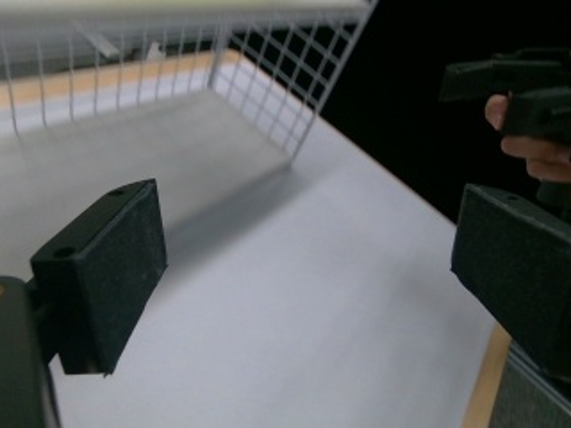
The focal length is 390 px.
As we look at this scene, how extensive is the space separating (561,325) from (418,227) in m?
0.448

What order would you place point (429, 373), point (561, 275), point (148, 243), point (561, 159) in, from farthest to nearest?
point (429, 373)
point (561, 159)
point (148, 243)
point (561, 275)

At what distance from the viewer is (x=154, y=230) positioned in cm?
10.0

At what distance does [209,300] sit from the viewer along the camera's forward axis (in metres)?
0.322

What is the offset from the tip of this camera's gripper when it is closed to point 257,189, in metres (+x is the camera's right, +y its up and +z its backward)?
(-0.035, 0.022, -0.326)

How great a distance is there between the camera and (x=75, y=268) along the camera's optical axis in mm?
68

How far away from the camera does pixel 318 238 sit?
0.421 metres

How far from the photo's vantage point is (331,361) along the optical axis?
0.328m

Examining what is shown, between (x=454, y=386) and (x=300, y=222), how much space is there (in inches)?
8.57

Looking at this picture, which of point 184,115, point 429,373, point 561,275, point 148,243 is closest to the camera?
point 561,275

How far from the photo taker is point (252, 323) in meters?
0.323

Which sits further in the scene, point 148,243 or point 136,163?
point 136,163

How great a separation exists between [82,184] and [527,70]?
0.355 meters

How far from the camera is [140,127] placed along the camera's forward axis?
0.410 m

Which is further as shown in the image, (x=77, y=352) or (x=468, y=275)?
(x=468, y=275)

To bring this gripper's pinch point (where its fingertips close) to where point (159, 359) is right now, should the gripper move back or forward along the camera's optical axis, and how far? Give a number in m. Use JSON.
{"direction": "forward", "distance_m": 0.167}

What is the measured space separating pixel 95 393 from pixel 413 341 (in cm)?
27.9

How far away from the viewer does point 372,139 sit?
0.758 m

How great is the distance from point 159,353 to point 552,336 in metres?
0.258

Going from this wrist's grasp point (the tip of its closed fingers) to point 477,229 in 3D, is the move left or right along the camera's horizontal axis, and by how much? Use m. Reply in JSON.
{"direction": "right", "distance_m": 0.044}

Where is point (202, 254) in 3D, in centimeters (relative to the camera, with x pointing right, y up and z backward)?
(-7.5, -3.6, -35.0)

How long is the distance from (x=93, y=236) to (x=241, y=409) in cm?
24.0

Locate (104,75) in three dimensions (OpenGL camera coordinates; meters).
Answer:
(-0.211, 0.161, -0.447)

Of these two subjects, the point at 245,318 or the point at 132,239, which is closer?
the point at 132,239

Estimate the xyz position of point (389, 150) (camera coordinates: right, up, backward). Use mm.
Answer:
(201, 122, -748)

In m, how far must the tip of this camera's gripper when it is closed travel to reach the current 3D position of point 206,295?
0.239

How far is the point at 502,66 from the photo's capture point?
27.0 centimetres
